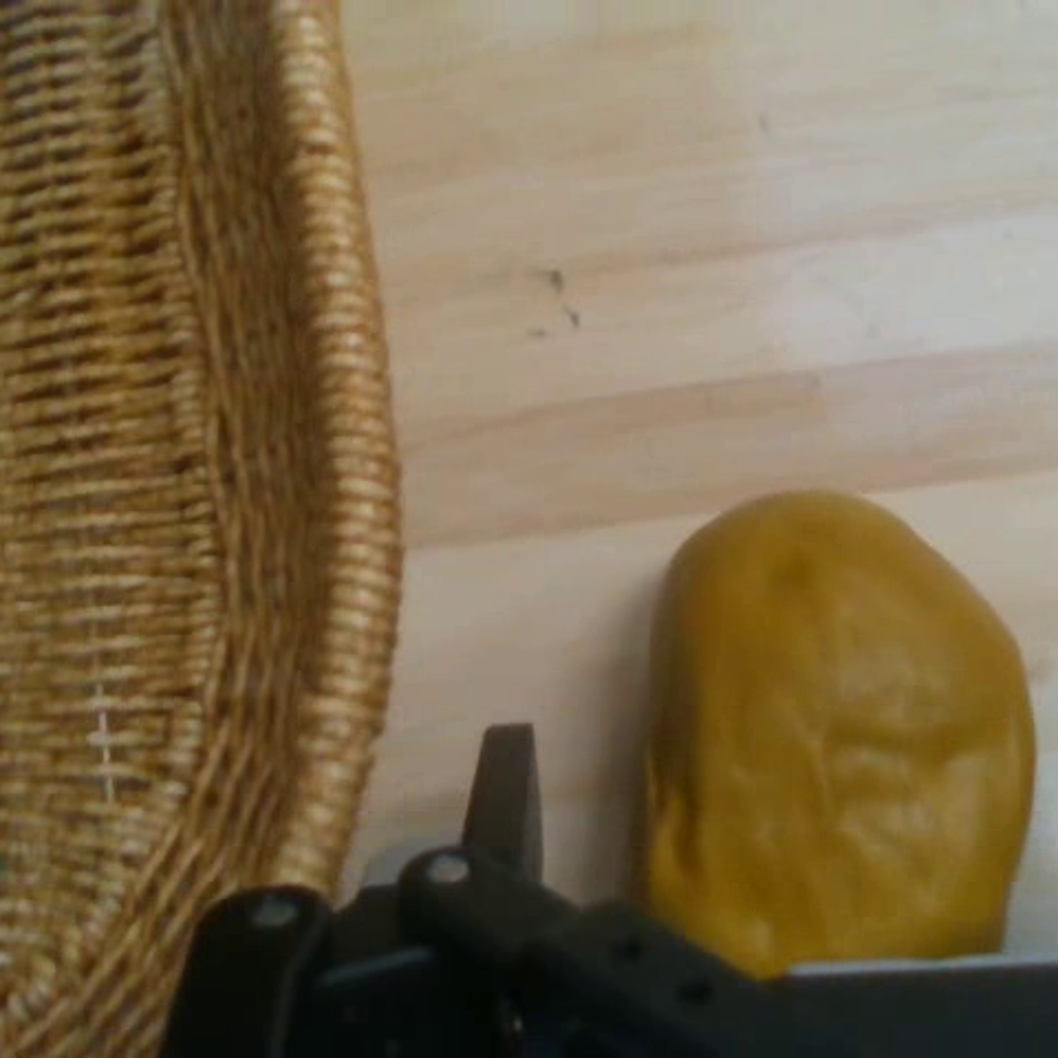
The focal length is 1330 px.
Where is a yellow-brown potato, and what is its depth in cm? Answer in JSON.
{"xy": [840, 750], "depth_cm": 18.2}
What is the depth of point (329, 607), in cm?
16.6
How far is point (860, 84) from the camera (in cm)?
25.3
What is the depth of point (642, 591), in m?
0.238
